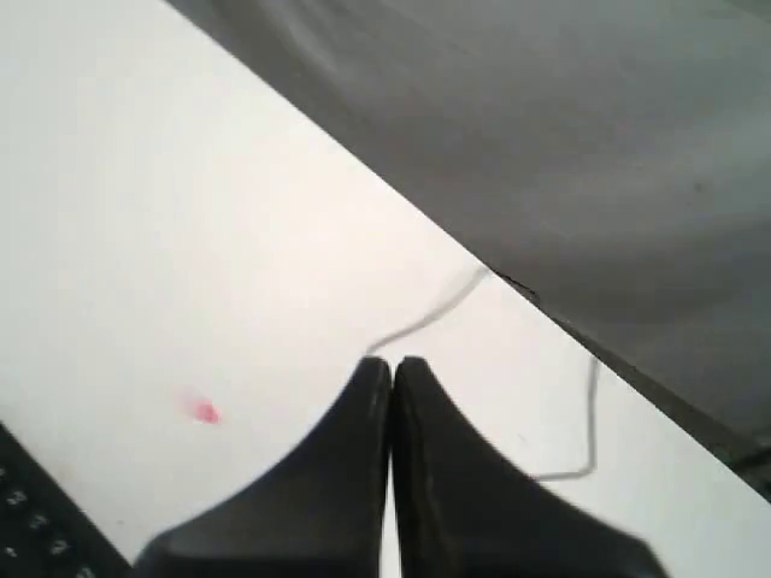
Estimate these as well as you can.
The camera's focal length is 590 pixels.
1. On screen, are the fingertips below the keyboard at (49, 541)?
no
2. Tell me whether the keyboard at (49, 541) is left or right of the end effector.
left
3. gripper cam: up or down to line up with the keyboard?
down
